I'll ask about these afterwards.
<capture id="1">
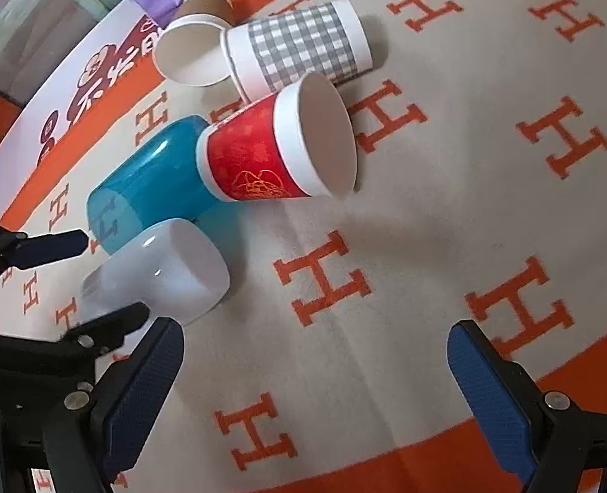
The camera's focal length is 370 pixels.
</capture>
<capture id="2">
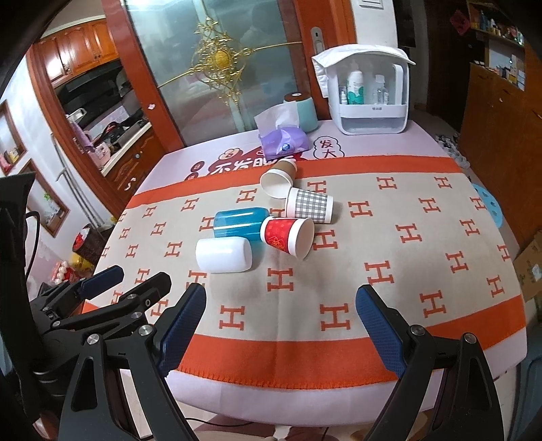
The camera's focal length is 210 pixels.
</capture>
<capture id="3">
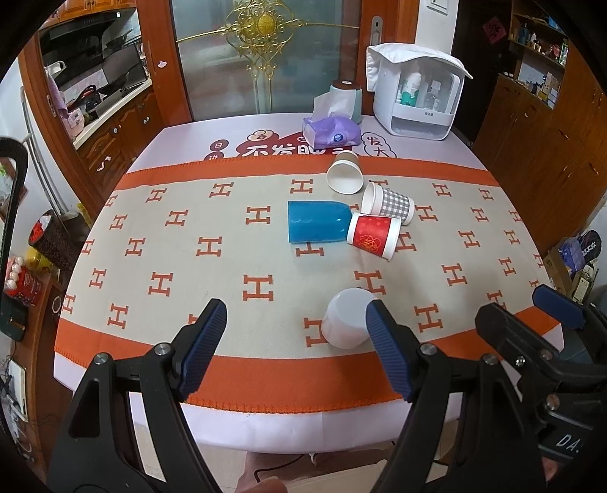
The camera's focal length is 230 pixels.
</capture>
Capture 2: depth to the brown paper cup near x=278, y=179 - 45.1cm
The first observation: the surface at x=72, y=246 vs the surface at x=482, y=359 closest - The surface at x=482, y=359
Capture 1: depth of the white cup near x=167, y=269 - 19.7cm
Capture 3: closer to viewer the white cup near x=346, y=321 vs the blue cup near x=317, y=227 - The white cup
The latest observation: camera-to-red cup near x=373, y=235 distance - 34.4cm
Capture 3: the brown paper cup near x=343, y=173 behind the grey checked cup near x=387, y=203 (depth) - 6.5cm
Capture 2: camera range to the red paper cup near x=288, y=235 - 33.9cm
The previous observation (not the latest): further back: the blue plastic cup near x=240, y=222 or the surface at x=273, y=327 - The blue plastic cup near x=240, y=222
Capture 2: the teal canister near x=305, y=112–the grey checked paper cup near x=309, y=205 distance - 41.0cm
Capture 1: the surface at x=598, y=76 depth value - 16.6cm
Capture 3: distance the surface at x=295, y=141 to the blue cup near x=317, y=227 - 35.2cm
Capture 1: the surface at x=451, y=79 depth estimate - 21.1cm
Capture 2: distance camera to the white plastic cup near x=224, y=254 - 35.0cm
